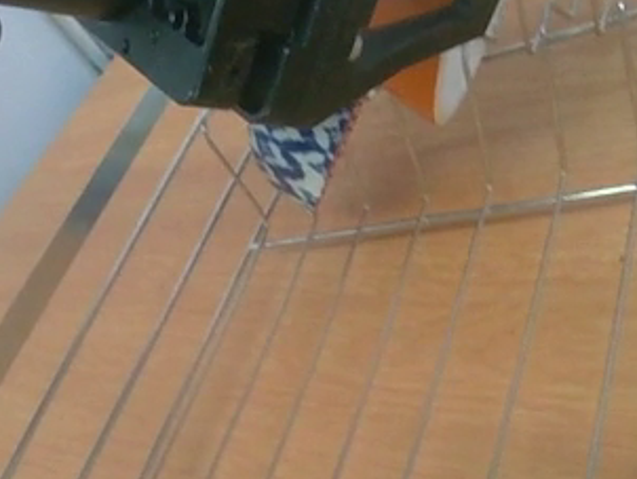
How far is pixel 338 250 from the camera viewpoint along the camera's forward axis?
0.427 meters

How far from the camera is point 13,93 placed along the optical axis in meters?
0.820

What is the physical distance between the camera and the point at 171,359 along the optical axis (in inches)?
17.37

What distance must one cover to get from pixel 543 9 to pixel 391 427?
261 millimetres

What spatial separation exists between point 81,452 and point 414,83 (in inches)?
10.98

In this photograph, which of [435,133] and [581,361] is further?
[435,133]

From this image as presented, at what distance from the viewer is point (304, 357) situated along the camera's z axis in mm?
384

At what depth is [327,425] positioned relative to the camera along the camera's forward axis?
34.8cm

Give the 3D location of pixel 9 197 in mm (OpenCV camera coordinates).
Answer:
(-306, -42, 808)

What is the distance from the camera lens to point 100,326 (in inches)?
20.01

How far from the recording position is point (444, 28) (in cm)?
22.9

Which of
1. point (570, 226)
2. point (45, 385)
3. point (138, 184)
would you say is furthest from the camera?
point (138, 184)

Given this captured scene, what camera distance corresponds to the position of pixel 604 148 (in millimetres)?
374

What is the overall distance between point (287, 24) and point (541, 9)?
322 millimetres

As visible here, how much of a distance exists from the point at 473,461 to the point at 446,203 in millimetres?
145

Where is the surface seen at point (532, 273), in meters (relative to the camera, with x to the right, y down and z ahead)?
(0.086, 0.015, 0.346)

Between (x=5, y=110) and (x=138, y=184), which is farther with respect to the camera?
(x=5, y=110)

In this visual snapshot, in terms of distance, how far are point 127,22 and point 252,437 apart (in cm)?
21.9

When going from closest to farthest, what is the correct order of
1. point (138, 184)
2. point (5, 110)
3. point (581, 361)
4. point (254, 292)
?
point (581, 361) → point (254, 292) → point (138, 184) → point (5, 110)

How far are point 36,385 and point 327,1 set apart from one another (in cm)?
39.0

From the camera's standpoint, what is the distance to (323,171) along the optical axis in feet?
1.138

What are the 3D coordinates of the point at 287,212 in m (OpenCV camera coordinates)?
(-0.018, -0.015, 0.476)

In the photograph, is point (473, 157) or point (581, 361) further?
point (473, 157)
